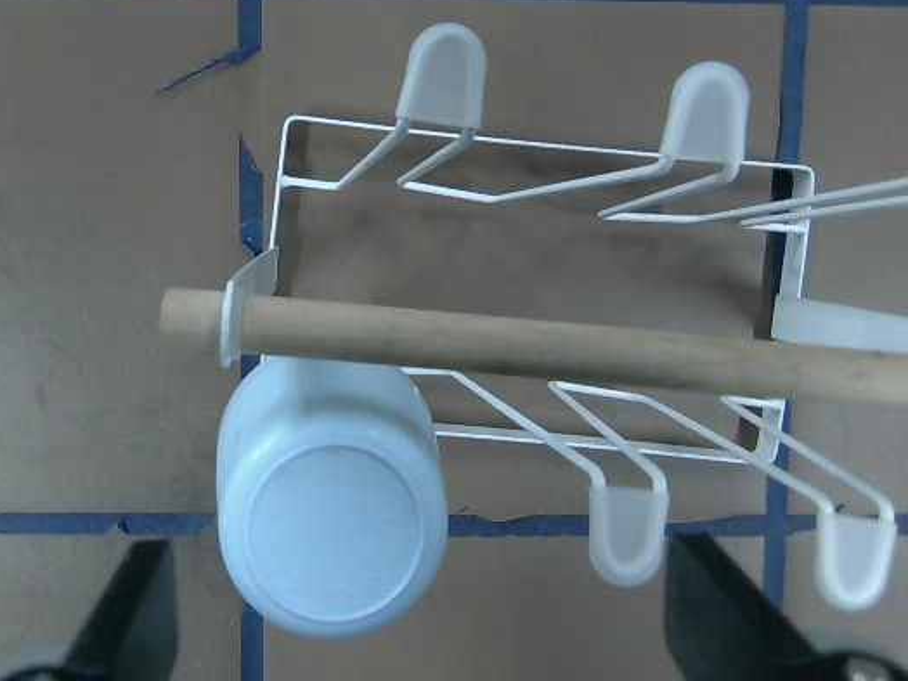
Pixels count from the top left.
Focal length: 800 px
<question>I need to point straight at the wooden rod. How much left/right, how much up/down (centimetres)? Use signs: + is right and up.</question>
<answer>(+3.8, +3.7)</answer>
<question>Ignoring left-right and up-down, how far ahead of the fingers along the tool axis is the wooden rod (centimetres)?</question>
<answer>2.4</answer>
